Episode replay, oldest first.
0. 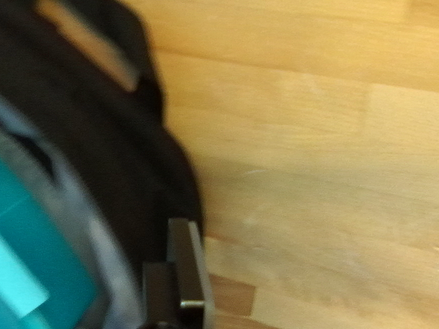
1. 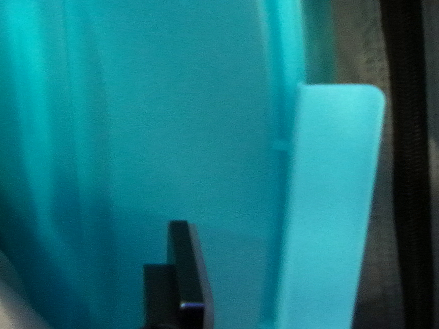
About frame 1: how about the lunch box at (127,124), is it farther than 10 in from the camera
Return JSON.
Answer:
{"answer": false}
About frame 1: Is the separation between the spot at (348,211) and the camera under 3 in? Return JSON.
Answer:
{"answer": false}
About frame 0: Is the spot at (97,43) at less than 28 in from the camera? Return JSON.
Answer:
{"answer": true}
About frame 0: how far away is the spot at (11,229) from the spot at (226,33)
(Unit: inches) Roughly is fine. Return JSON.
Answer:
{"answer_in": 6}
